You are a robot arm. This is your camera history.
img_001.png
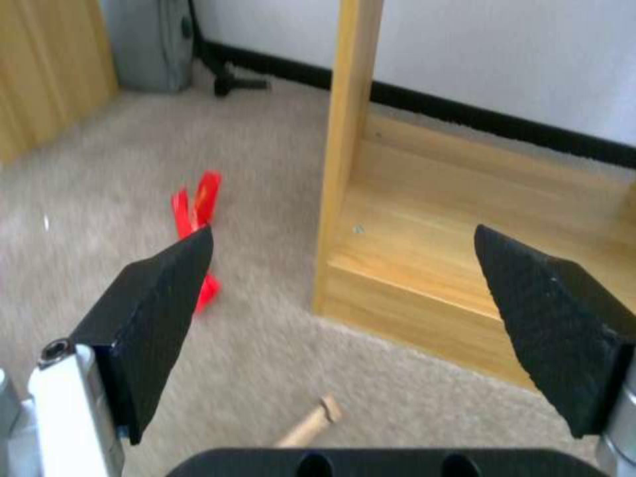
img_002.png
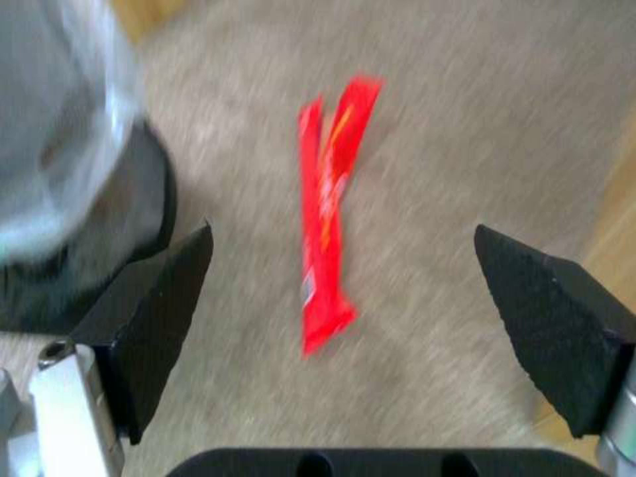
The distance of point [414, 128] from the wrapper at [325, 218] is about 15.6 cm.
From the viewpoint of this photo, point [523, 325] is 9.7 cm away.
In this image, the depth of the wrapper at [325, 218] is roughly 32.6 cm.
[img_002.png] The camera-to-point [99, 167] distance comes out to 19.5 cm.
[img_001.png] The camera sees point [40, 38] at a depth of 68.7 cm.
